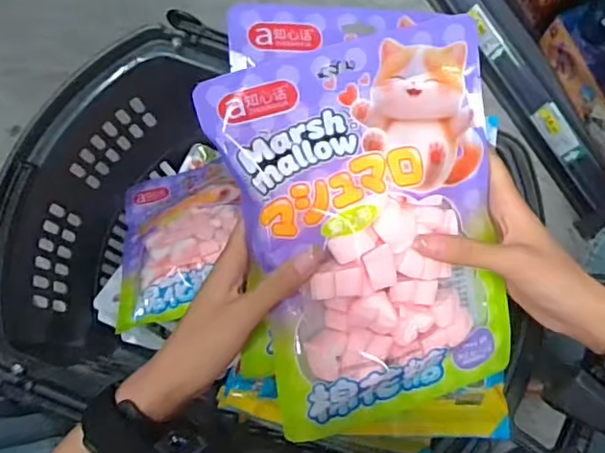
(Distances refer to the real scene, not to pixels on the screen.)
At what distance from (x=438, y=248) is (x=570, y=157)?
2.013 ft

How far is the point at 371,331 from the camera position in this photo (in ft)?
1.200

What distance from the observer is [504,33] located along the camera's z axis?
2.901 feet

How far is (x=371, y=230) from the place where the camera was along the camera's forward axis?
13.57 inches

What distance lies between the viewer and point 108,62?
57.1 cm

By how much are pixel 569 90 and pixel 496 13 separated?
0.177 m

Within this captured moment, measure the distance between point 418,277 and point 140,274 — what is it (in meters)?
0.381

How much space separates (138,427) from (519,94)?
0.773 meters

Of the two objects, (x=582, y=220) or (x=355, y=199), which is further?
(x=582, y=220)

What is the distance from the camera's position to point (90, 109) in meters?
0.585

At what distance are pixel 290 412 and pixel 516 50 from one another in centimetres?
73.4

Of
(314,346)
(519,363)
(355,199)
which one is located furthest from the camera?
(519,363)

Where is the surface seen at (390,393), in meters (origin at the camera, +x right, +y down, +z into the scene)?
(0.061, 0.115, 0.387)

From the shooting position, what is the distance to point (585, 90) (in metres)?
0.799

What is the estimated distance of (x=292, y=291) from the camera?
13.50 inches

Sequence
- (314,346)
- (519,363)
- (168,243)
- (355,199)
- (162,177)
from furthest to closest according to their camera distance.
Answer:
(162,177) → (168,243) → (519,363) → (314,346) → (355,199)

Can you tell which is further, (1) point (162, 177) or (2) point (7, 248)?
(1) point (162, 177)

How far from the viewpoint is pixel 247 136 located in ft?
1.074

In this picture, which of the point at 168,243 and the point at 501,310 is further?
the point at 168,243

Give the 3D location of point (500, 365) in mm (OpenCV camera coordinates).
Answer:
(147, 103, 412)

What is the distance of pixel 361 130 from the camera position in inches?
13.40

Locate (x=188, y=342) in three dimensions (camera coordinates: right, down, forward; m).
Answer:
(-0.069, 0.071, 0.348)

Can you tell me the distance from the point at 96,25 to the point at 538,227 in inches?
44.29
